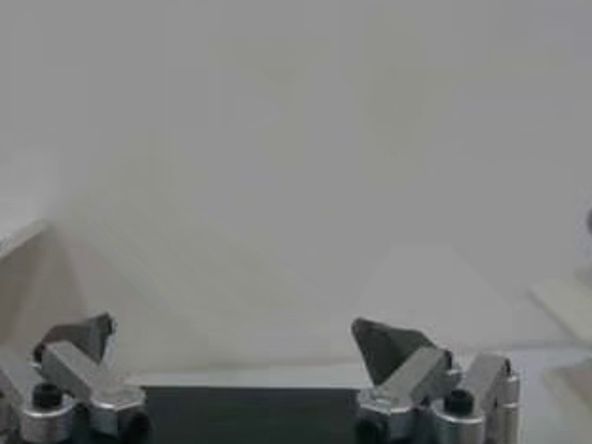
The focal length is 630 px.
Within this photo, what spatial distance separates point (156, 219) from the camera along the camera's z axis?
715mm

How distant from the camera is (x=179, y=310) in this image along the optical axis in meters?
0.73

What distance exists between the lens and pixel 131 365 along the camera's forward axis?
749mm

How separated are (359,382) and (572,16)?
17.15 inches

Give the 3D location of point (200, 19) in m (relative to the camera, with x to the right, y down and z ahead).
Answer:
(-0.107, -0.224, 0.672)

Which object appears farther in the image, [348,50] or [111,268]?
[111,268]

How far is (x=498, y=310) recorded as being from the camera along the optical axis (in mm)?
722

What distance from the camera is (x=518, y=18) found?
66.5 cm

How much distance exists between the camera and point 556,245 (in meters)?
0.71

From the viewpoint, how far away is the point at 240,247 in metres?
0.72

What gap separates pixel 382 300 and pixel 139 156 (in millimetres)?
319

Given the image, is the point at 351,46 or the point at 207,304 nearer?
the point at 351,46

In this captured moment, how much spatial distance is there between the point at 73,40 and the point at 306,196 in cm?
32.1

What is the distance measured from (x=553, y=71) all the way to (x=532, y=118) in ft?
0.17

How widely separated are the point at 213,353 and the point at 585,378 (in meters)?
0.44

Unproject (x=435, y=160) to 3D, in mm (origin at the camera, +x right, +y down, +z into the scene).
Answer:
(147, -68, 695)

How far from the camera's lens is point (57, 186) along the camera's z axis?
71.2cm

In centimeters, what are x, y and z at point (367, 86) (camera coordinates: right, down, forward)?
(7.5, -14.7, 68.2)

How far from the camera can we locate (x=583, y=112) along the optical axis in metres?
0.68

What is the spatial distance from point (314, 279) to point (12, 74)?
0.42 m
